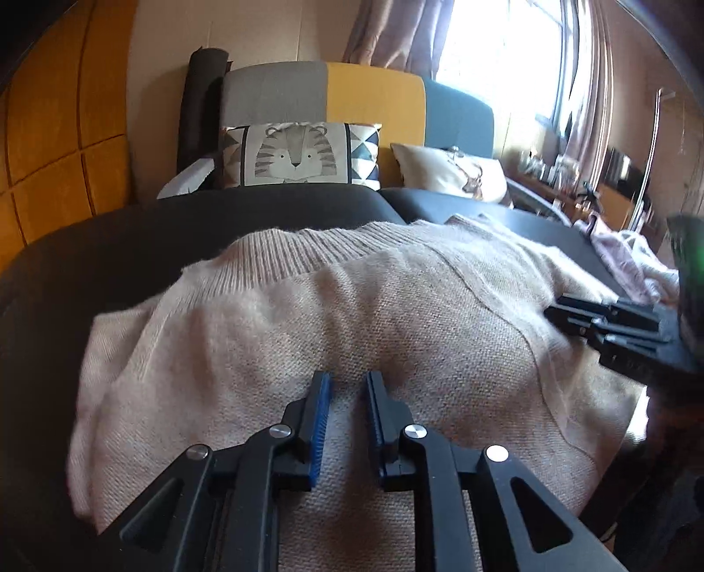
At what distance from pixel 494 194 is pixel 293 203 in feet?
2.807

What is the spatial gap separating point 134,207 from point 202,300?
0.391 metres

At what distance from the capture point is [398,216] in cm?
35.9

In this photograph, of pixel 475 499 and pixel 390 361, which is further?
pixel 390 361

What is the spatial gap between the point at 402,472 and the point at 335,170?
83.2 centimetres

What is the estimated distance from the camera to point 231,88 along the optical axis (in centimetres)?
65.9

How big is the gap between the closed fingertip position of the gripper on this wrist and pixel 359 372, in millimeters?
11

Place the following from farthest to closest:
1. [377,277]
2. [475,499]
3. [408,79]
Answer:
1. [408,79]
2. [377,277]
3. [475,499]

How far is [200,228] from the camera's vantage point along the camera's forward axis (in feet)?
0.946

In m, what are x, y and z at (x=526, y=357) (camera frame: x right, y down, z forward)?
(0.097, 0.027, 0.121)

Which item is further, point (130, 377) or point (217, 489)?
point (130, 377)

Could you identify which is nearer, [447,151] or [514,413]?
[514,413]

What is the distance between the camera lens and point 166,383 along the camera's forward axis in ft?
0.362

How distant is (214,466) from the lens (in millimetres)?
63

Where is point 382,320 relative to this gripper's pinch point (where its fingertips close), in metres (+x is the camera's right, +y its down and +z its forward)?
(0.018, -0.028, 0.006)

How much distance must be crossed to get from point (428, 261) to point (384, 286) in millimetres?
44

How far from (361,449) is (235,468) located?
0.051m

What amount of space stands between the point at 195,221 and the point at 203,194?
0.111 m

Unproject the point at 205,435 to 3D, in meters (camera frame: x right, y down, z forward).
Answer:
(-0.059, 0.054, 0.093)

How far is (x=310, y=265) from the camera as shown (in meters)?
0.175

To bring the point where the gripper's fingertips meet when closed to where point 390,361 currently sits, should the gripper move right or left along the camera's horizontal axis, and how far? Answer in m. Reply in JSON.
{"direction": "right", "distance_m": 0.021}

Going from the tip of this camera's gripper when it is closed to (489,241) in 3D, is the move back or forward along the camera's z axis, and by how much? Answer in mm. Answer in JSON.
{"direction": "forward", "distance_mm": 94}

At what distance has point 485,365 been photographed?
0.118 meters

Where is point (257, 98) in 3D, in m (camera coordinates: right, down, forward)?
(-0.311, -0.728, 0.696)

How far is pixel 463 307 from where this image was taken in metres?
0.145

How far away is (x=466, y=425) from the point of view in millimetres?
103

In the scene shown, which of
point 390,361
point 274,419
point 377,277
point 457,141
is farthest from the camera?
point 457,141
